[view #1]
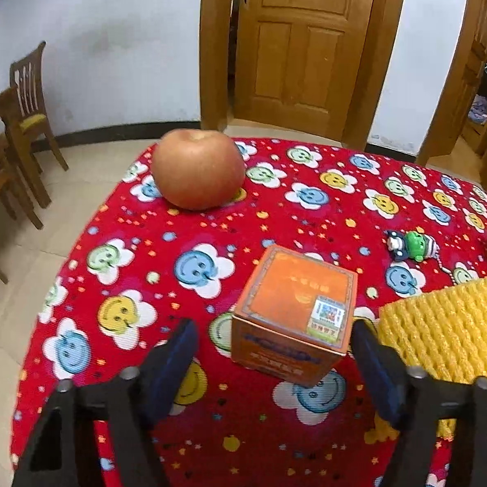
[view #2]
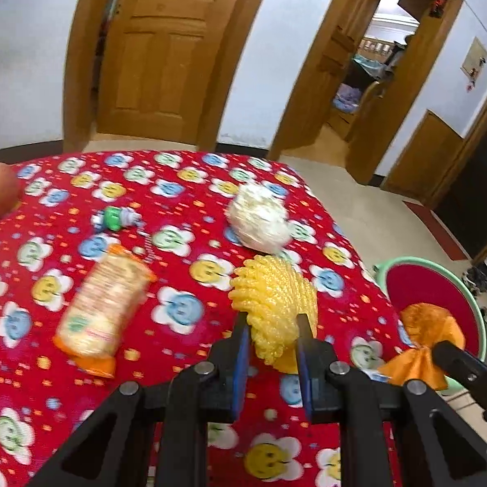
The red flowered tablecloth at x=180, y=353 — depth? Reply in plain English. The depth is 15.5 centimeters.
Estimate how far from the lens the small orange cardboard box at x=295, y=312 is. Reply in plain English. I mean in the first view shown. Roughly 9.0 centimeters.
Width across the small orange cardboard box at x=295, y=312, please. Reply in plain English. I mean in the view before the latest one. My estimate is 4.4 centimeters.
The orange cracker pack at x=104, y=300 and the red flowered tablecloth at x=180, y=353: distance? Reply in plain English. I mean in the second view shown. Roughly 6.4 centimeters in a straight line.
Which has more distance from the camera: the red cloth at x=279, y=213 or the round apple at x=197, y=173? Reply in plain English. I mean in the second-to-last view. The red cloth is further away.
